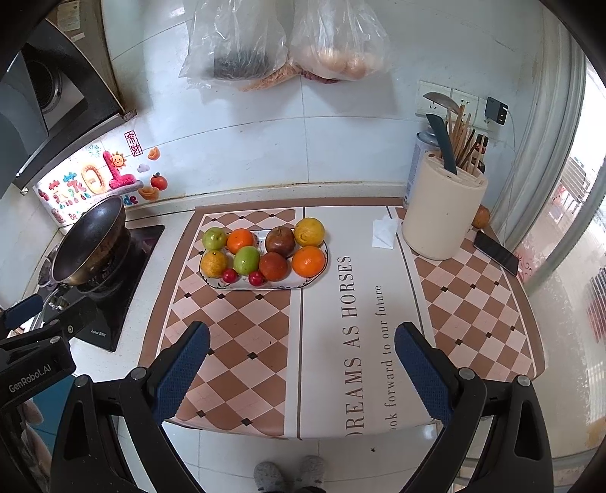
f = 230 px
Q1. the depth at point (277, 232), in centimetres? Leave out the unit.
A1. 47.3

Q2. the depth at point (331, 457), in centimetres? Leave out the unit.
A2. 76.8

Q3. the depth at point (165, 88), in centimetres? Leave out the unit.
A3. 37.0

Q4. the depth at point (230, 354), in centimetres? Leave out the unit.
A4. 38.1

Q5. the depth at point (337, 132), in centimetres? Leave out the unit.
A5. 49.3

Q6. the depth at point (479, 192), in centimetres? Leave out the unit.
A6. 33.3

